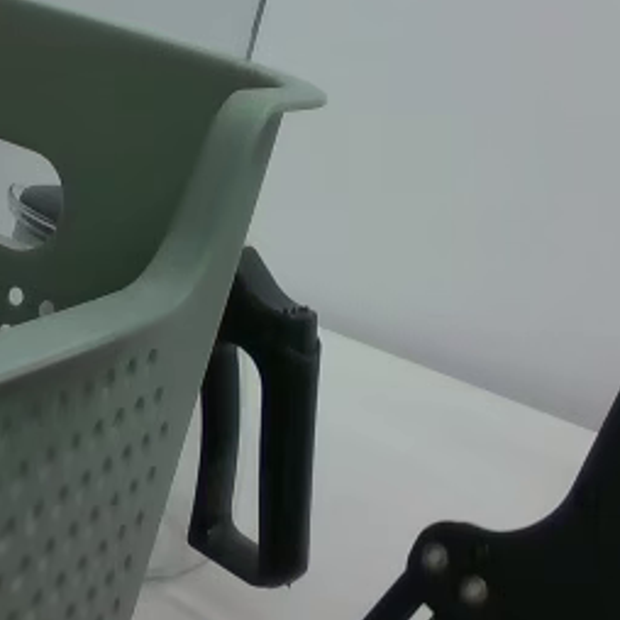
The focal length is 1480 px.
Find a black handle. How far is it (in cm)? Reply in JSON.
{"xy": [269, 325], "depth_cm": 48.0}
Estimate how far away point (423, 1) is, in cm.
89.3
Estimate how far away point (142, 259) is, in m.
0.37
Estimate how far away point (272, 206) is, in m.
0.95
